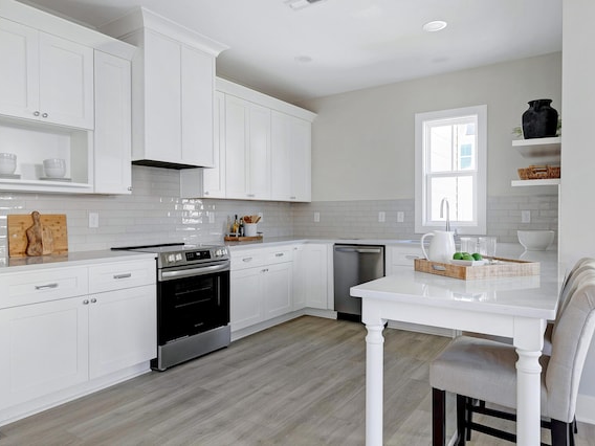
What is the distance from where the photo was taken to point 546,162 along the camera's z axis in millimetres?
3710

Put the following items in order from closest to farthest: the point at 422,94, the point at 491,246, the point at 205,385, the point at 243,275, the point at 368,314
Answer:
the point at 368,314
the point at 491,246
the point at 205,385
the point at 243,275
the point at 422,94

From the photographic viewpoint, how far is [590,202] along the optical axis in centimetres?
242

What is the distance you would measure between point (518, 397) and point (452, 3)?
2.74 metres

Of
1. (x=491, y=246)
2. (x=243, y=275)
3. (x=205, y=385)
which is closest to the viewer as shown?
(x=491, y=246)

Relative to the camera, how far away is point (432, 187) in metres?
4.74

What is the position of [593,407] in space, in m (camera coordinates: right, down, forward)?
(1.65, 1.03, 2.38)

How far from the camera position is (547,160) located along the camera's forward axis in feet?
11.8

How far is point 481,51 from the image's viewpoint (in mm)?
3964

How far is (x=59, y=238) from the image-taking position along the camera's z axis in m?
3.09

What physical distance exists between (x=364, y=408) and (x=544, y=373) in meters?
1.18

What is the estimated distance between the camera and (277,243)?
435 cm

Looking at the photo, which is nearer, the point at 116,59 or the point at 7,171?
the point at 7,171

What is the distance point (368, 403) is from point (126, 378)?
198cm

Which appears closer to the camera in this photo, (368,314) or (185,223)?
(368,314)

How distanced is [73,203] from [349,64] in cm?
287

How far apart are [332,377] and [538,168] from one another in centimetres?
200

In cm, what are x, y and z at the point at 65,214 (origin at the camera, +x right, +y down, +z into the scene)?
(-173, -7, 316)

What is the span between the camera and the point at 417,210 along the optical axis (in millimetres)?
4745

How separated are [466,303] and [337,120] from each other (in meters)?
4.16

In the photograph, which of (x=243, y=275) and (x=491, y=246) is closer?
(x=491, y=246)

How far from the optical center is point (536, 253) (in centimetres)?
307

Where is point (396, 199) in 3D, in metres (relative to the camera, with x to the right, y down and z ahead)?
(1.13, -0.27, 4.88)
